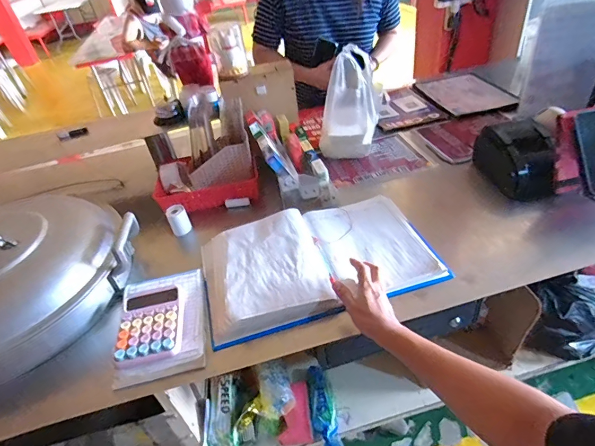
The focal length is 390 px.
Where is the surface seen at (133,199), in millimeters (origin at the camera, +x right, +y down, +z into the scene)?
(-386, -54, 905)

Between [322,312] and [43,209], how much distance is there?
640 mm

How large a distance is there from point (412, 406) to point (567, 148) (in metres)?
0.695

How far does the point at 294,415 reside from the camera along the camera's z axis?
38.16 inches

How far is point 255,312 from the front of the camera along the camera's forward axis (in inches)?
25.88

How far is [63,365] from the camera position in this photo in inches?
26.56

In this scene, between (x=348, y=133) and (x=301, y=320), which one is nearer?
(x=301, y=320)

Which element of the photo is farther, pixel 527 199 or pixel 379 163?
pixel 379 163

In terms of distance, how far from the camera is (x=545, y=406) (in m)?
0.409

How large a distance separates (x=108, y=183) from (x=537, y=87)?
126.3 centimetres

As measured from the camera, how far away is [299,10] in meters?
1.298

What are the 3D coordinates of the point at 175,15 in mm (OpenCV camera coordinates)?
(-308, -526, 975)

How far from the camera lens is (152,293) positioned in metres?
0.725

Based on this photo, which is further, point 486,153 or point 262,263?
point 486,153

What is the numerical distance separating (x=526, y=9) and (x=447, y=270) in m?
1.899

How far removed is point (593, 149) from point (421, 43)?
1.659 metres

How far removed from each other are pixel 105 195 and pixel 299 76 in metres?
0.761

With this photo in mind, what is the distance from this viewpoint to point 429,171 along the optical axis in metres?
0.991

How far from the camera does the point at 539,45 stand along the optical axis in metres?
0.994

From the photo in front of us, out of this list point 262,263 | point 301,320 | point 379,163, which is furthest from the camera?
point 379,163

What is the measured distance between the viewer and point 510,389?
443 millimetres

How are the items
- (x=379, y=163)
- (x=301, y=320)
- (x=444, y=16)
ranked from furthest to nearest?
(x=444, y=16)
(x=379, y=163)
(x=301, y=320)

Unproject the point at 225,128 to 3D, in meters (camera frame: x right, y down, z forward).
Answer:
(-0.177, -0.230, 0.939)
